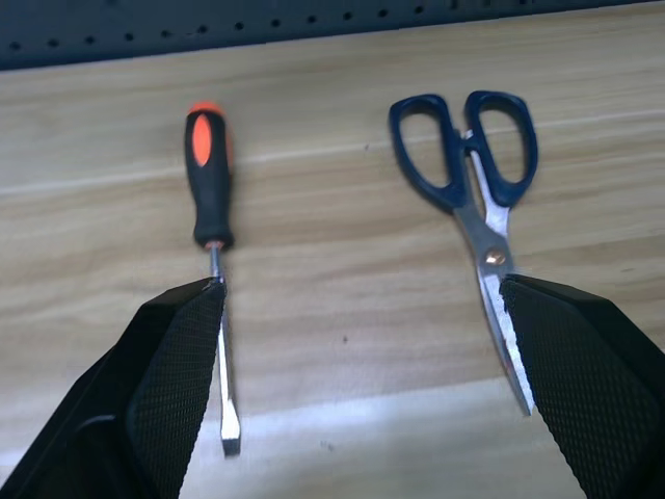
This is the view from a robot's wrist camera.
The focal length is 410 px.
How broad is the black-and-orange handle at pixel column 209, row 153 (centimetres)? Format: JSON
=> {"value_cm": 2.2}
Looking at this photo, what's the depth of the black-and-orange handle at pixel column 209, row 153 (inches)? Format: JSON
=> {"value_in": 8.7}
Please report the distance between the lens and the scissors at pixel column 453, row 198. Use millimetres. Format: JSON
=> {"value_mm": 223}
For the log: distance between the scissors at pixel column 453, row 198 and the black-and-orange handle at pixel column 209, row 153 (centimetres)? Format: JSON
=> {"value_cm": 13.4}
